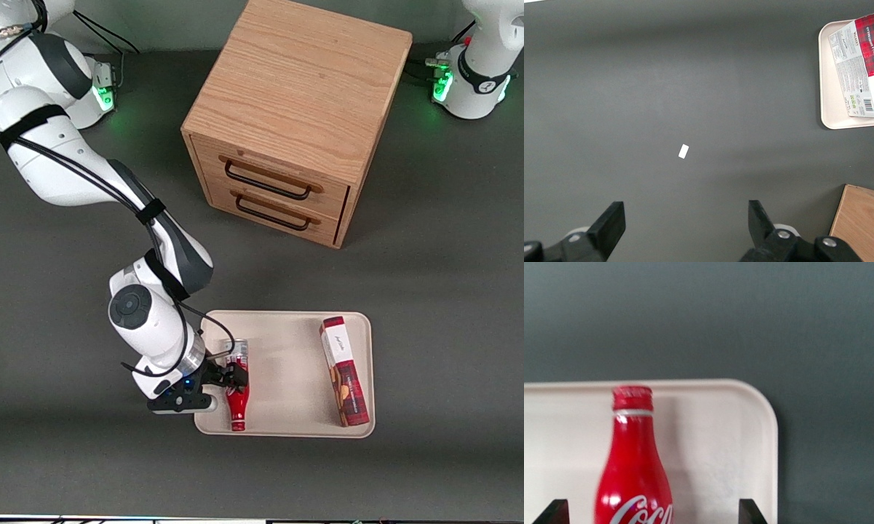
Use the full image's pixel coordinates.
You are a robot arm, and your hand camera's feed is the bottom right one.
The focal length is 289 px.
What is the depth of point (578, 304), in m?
0.273
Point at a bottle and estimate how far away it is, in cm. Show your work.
Pixel: (634, 495)
Edge pixels: (599, 484), (668, 484)
Apparent size = 668 - 599 = 69 px
True size ≈ 4.4 cm
Distance from the camera = focal length · true size / apparent size = 289 · 4.4 / 69 = 18.4 cm
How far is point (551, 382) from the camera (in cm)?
26.5
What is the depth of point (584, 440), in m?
0.250
